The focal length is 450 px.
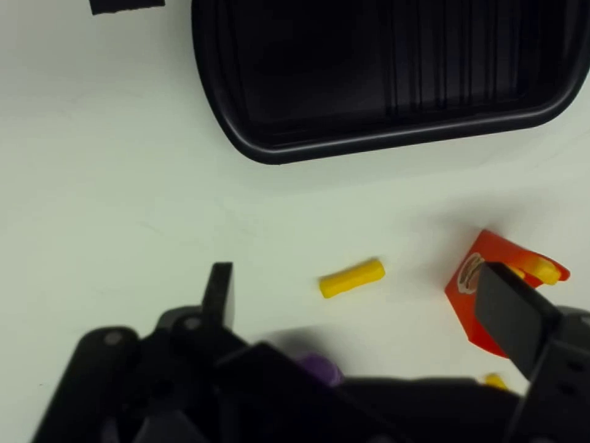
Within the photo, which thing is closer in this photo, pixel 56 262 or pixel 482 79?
pixel 482 79

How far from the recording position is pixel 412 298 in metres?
0.389

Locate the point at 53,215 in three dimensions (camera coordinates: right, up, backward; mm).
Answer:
(-189, 5, -342)

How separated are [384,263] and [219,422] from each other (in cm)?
29.1

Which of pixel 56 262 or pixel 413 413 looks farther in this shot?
pixel 56 262

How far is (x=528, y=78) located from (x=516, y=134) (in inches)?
1.58

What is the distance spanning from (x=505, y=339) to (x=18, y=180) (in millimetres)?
339

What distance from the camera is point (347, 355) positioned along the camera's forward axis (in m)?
0.403

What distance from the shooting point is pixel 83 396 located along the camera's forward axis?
0.286 feet

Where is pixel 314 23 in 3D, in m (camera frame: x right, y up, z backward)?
(0.013, 0.136, -0.311)

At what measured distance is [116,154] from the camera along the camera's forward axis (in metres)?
0.330

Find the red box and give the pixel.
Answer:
(466, 309)

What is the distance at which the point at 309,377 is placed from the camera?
0.090 meters

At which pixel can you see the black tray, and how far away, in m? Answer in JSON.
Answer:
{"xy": [312, 68], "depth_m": 0.320}

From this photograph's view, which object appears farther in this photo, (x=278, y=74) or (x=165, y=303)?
(x=165, y=303)

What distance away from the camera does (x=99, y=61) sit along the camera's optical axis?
0.308 metres

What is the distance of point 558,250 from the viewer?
38.4 centimetres

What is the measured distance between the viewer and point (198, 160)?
13.23 inches

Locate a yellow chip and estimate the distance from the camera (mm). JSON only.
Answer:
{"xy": [352, 279], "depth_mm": 369}
